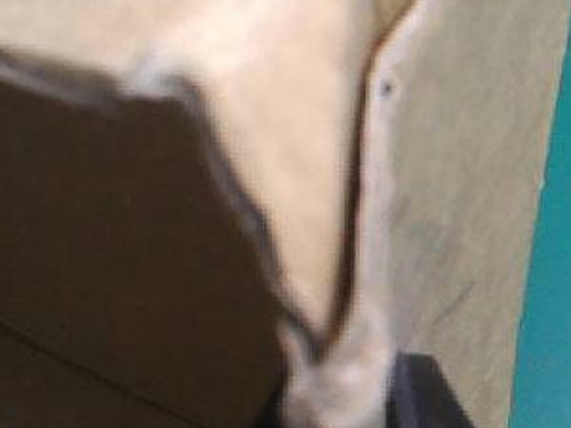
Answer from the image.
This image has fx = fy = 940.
[request] Give me the range from the camera to point 549,425. Answer in centimeters.
[reply] Around 24.8 cm.
[request] In three-dimensional space, how far apart are point 547,387 and point 566,379 (centimeters)?
[reply] Around 0.6 cm.
[request] Which of these is closer to the viewer: point 448,390 or point 566,379?
[reply] Point 448,390.
